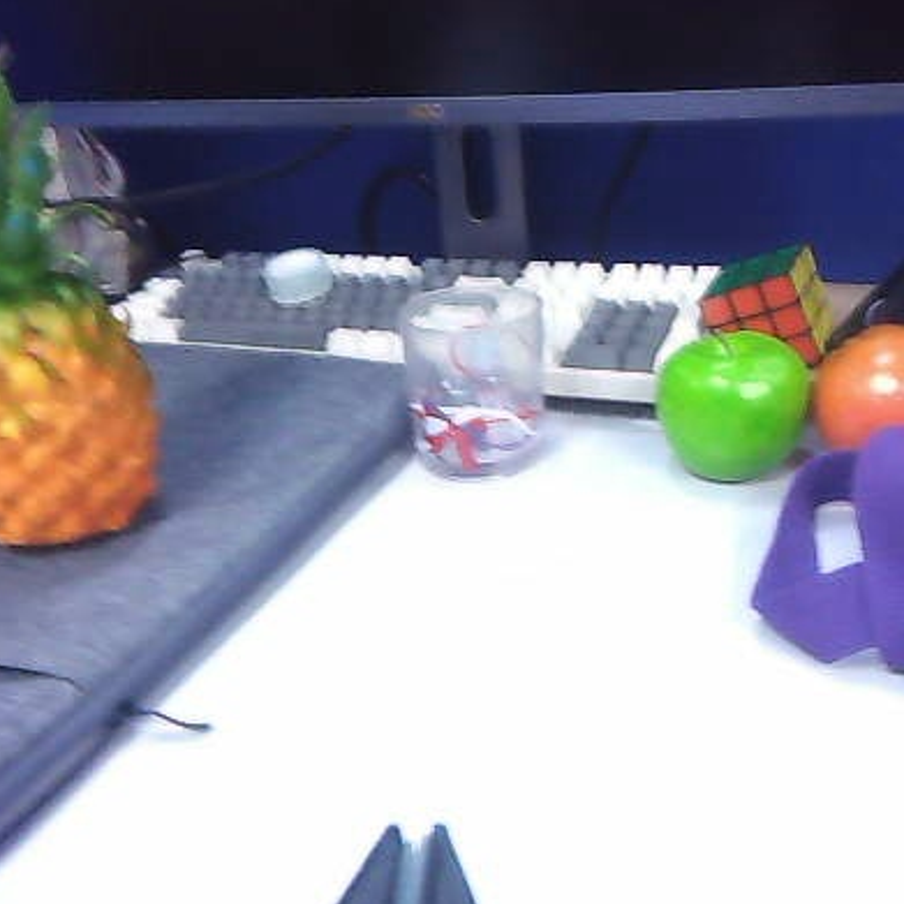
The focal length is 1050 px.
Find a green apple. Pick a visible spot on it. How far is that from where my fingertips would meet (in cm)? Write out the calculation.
Where the fingertips would meet: pixel (414, 842), depth ≈ 9.6 cm
Green apple: pixel (734, 389), depth ≈ 53.0 cm
Forward = object depth - fingertip depth = 53.0 - 9.6 = 43.4 cm
Right of the fingertips ≈ 12.1 cm
Down from the fingertips ≈ -5.9 cm
Straight-line distance = sqrt(forward^2 + right^2 + down^2) = sqrt(43.4^2 + 12.1^2 + (-5.9)^2) = 45.4 cm
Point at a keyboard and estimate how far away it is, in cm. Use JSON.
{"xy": [616, 320], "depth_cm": 66.1}
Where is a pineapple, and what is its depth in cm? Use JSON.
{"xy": [33, 391], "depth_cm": 46.2}
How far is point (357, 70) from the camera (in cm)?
63.8
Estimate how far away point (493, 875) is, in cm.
33.7
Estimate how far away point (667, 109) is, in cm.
59.6
